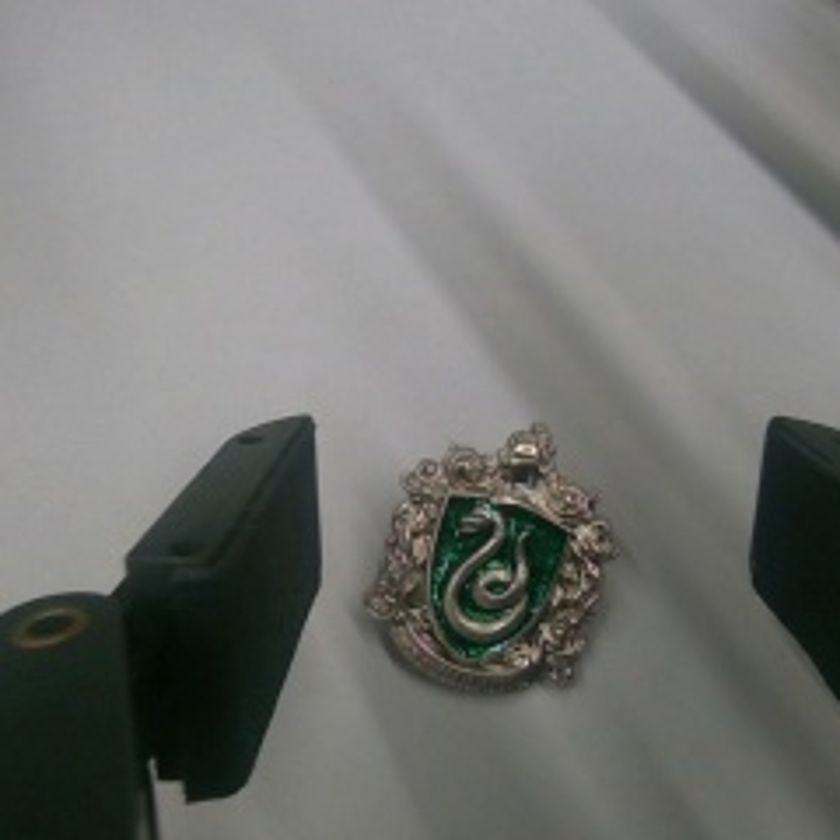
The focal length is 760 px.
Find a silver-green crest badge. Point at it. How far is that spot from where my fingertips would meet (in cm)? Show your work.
Where the fingertips would meet: pixel (514, 464), depth: about 11.2 cm
Silver-green crest badge: pixel (484, 596), depth: about 11.0 cm
Forward = object depth - fingertip depth = 11.0 - 11.2 = -0.2 cm
Right of the fingertips: about -0.4 cm
Down from the fingertips: about 1.9 cm
Distance = sqrt(forward^2 + right^2 + down^2) = sqrt((-0.2)^2 + (-0.4)^2 + 1.9^2) = 2.0 cm
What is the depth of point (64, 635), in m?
0.06
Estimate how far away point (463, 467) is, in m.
0.12
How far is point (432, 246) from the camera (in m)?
0.15
